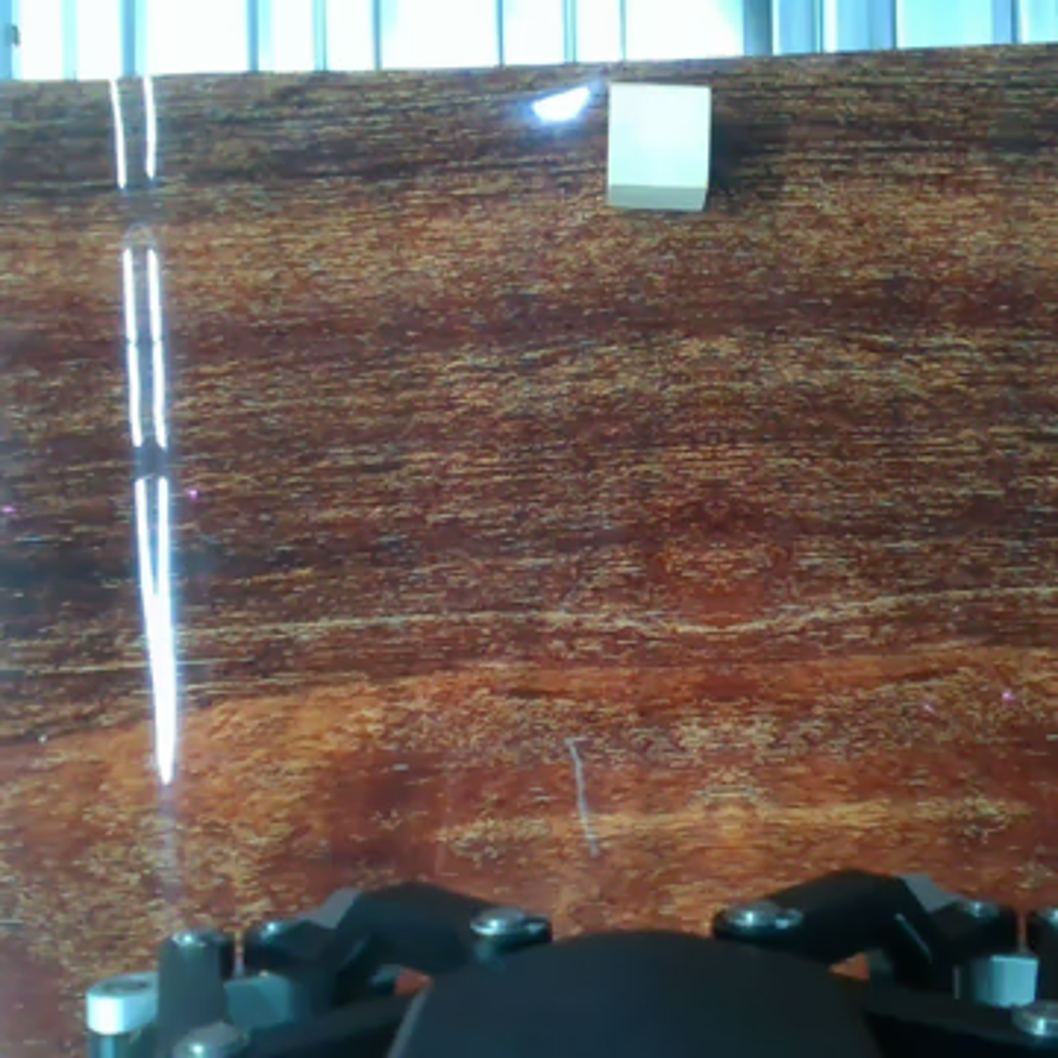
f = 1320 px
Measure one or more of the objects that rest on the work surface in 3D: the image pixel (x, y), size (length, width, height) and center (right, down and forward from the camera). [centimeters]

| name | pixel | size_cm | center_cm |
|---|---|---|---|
| white cube block | [659, 136] | [3.2, 2.9, 2.7] | [4.0, -11.5, 40.7] |

